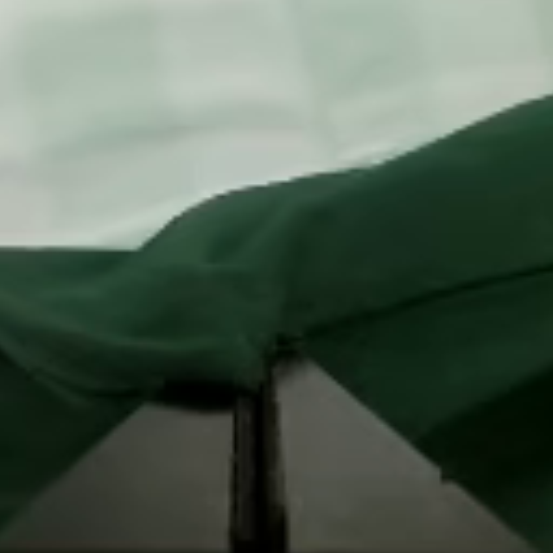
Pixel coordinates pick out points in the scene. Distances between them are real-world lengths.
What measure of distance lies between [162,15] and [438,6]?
83mm

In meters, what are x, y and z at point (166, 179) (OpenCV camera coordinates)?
(-0.029, -0.026, 0.275)

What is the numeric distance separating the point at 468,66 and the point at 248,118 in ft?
0.231

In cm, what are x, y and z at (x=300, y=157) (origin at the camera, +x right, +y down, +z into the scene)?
(0.7, -3.3, 28.6)

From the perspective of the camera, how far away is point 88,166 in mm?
268

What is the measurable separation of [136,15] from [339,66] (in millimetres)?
59

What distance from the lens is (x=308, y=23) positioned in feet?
0.942

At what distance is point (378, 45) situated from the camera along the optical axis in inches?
11.58

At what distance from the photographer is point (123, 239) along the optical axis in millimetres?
271

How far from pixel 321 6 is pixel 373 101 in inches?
1.20

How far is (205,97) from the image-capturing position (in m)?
0.278

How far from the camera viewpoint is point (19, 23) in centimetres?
26.2

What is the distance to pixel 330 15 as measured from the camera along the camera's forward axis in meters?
0.289

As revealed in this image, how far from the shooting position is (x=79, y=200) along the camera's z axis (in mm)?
268

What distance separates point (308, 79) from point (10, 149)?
0.275 ft

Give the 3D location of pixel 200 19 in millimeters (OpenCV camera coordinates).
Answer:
(-20, -70, 277)

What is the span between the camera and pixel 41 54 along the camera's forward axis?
26.4cm

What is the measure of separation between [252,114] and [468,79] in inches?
2.67
